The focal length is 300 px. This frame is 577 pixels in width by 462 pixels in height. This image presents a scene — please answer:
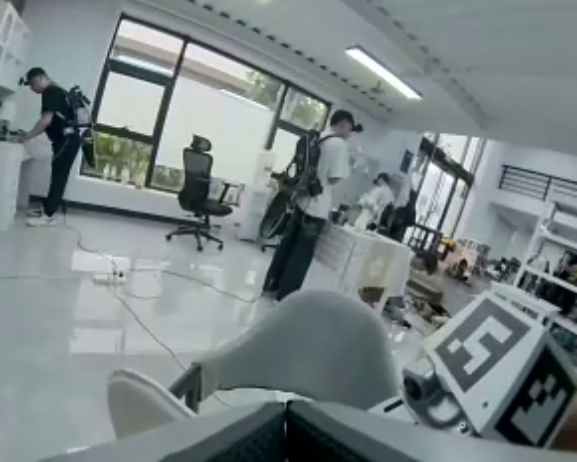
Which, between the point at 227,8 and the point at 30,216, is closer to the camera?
the point at 30,216

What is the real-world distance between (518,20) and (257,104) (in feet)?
11.794

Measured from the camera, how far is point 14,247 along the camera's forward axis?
189.6cm

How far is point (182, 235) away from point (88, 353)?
2607 mm

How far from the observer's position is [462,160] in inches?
202.84

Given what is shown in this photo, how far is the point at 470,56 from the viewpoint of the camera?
284.9 cm

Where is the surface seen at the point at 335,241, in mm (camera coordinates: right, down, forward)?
(376, 85, 2401)

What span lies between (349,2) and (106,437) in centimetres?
352.0

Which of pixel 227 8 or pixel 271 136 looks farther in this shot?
pixel 271 136

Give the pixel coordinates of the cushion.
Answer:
(138, 405)

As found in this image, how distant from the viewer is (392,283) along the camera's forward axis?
2.696 m

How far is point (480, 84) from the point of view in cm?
334.1

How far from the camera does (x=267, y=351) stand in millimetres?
648

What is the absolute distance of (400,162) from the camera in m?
5.846

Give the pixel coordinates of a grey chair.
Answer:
(321, 339)

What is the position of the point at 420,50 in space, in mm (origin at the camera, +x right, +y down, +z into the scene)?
(1518, -2116, 3112)

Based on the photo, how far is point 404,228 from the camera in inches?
196.55

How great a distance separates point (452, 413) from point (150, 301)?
208.6 centimetres

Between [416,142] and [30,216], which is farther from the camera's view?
[416,142]
